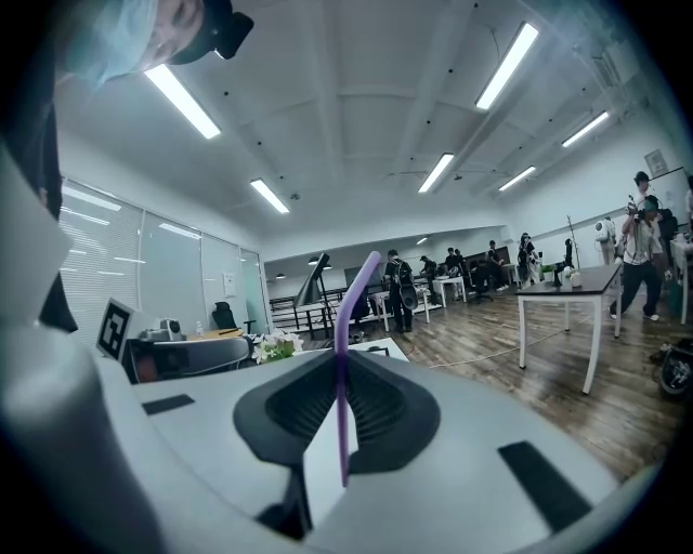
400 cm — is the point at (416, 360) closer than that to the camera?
yes
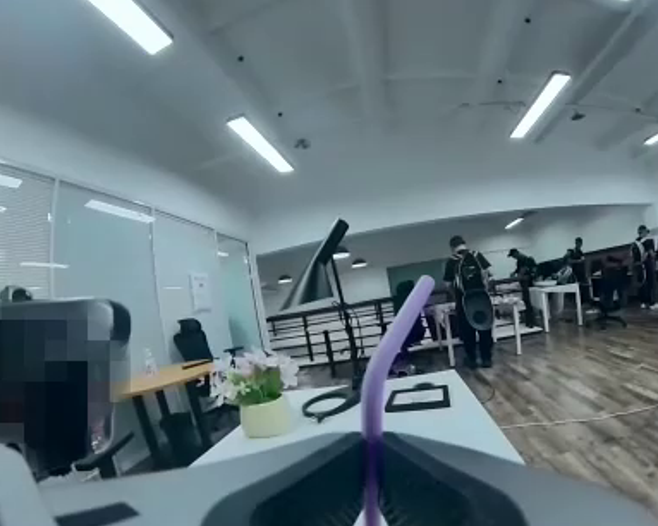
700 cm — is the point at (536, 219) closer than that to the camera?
yes
